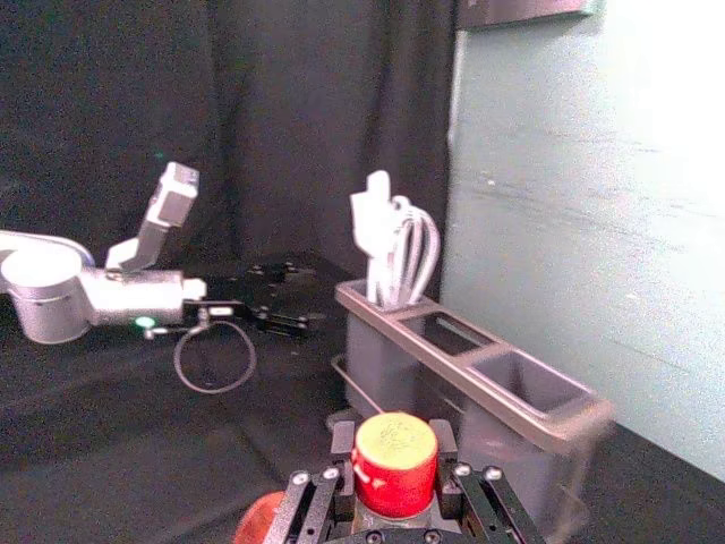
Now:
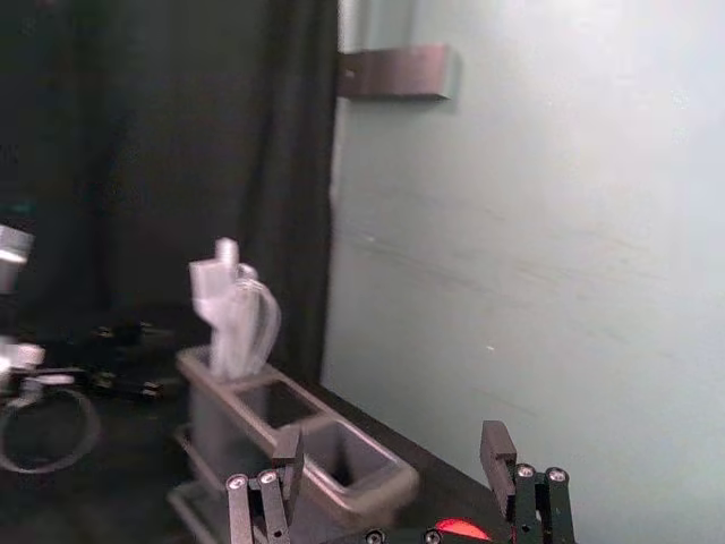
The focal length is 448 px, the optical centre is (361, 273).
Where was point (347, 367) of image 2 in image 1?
[464, 317]
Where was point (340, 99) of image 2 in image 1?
[459, 32]
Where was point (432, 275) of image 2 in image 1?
[563, 219]
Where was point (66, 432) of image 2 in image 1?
[225, 361]
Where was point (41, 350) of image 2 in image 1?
[205, 285]
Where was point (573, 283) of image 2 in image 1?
out of view
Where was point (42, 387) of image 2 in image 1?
[209, 317]
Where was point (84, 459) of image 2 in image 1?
[245, 385]
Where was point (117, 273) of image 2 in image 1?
[247, 223]
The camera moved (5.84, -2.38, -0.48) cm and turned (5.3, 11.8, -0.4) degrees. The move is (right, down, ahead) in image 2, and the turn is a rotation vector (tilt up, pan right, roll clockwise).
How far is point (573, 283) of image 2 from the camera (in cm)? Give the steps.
Same point in image 1: out of view, so can't triangulate
Depth ~ 71.7 cm
